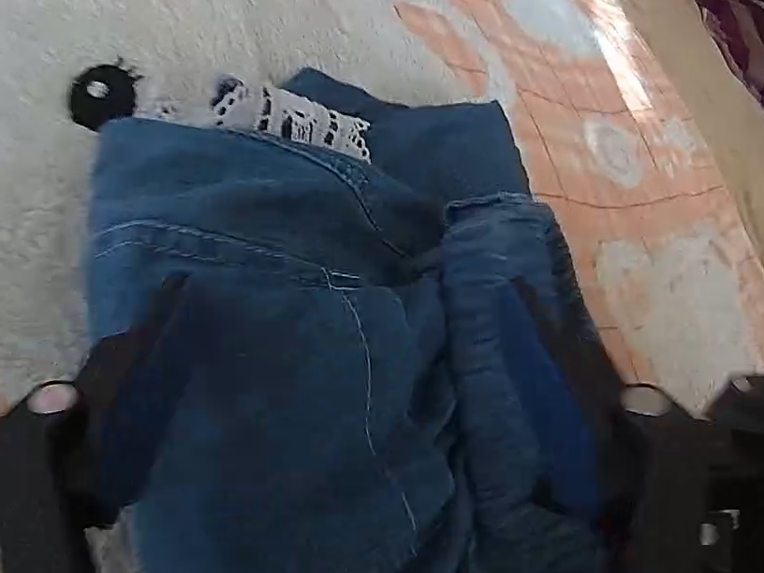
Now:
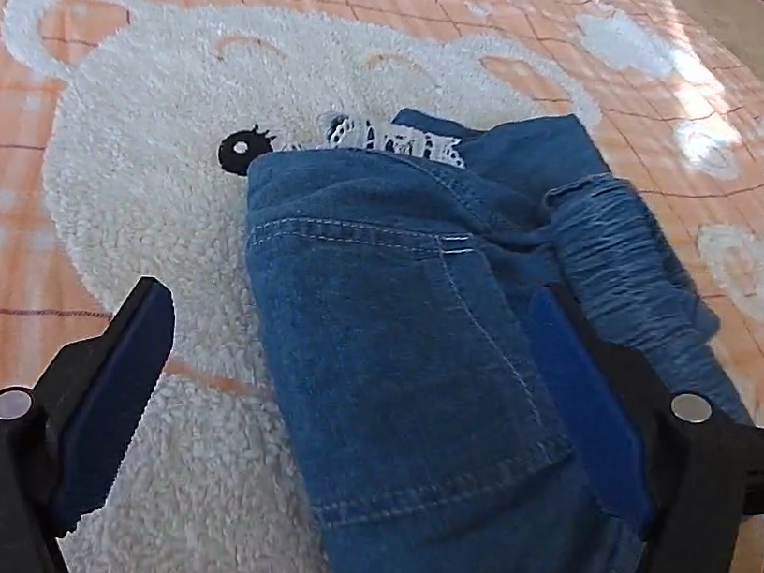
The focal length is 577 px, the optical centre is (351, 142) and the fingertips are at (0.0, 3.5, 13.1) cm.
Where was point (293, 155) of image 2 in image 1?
[162, 128]
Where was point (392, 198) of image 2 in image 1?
[278, 206]
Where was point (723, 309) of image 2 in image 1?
[613, 343]
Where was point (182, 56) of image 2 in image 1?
out of view
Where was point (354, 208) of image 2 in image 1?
[227, 218]
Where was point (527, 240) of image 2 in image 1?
[417, 263]
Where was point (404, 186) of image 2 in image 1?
[297, 191]
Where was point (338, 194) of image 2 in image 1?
[211, 198]
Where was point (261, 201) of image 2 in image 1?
[112, 189]
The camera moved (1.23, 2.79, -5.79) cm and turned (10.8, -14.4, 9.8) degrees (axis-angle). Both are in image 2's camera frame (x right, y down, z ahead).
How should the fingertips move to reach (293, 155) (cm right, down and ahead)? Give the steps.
Same point in image 1: (162, 128)
Lens distortion: small
With the camera's turn undone = (162, 128) rotated by (-10.8, 14.4, -9.8) degrees = (321, 255)
Parallax in y = 255 - 155 = 100 px
Pixels from centre = 255 - 142 = 113 px
Depth = (focal length * move down - pixels from centre * move ahead) / parallax = (577 * 2.79 - 113 * (-5.79)) / 100 = (1609.83 - (-654.27)) / 100 = 2264.1 / 100 = 22.6 cm
Right of the camera = (x - centre x) * depth / focal length = (293 - 351) * 22.6 / 577 = -2.3 cm
Down from the camera = (y - centre y) * depth / focal length = (155 - 142) * 22.6 / 577 = 0.5 cm
Offset = (right, down, depth) - fingertips = (-2.3, 0.5, 22.6) - (0.0, 3.5, 13.1) = (-2.3, -3.0, 9.5) cm
Between the fingers? no
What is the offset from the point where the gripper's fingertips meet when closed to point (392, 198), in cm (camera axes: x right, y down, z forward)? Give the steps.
Same point in image 1: (278, 206)
Lens distortion: small
With the camera's turn undone = (278, 206) rotated by (-10.8, 14.4, -9.8) degrees = (446, 320)
Parallax in y = 320 - 198 = 122 px
Pixels from centre = 320 - 142 = 178 px
Depth = (focal length * move down - pixels from centre * move ahead) / parallax = (577 * 2.79 - 178 * (-5.79)) / 122 = (1609.83 - (-1030.62)) / 122 = 2640.45 / 122 = 21.6 cm
Right of the camera = (x - centre x) * depth / focal length = (392 - 351) * 21.6 / 577 = 1.5 cm
Down from the camera = (y - centre y) * depth / focal length = (198 - 142) * 21.6 / 577 = 2.1 cm
Offset = (right, down, depth) - fingertips = (1.5, 2.1, 21.6) - (0.0, 3.5, 13.1) = (1.5, -1.4, 8.5) cm
Between the fingers? no
